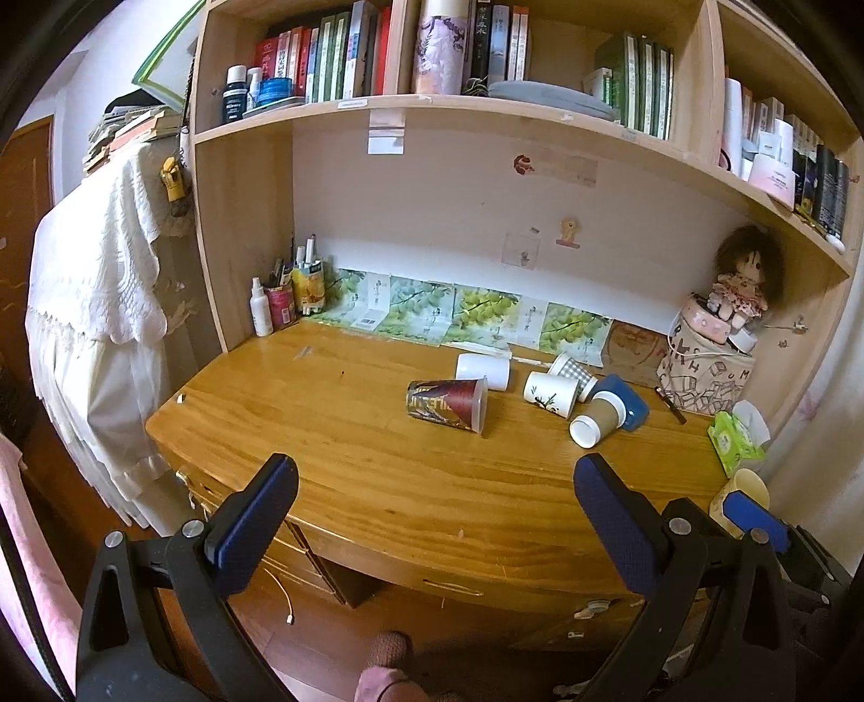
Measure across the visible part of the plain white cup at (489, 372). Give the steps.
Actual size ≈ 9.0 cm
Opposite edges: (456, 367), (508, 375)
Size in the image = √((508 − 456)² + (375 − 367)²) = 53 px
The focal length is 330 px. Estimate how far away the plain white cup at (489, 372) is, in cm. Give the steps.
Distance = focal length × actual size / size in the image = 330 × 9.0 / 53 = 56.0 cm
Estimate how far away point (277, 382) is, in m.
0.553
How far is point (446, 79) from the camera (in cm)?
28.7
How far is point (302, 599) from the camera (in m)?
0.783
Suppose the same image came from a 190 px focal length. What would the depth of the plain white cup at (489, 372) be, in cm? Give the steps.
Distance = focal length × actual size / size in the image = 190 × 9.0 / 53 = 32.3 cm
